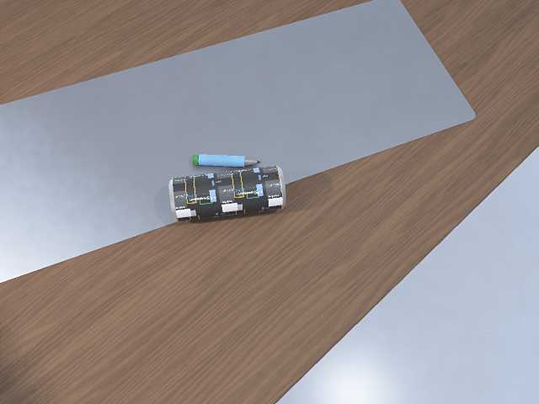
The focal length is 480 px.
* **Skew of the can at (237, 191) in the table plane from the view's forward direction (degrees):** 77°
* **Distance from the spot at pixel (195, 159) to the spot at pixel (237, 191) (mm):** 91mm
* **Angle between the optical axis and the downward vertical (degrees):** 24°
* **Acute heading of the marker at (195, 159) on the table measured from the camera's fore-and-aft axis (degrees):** 87°
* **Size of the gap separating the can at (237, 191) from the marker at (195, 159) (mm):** 22mm
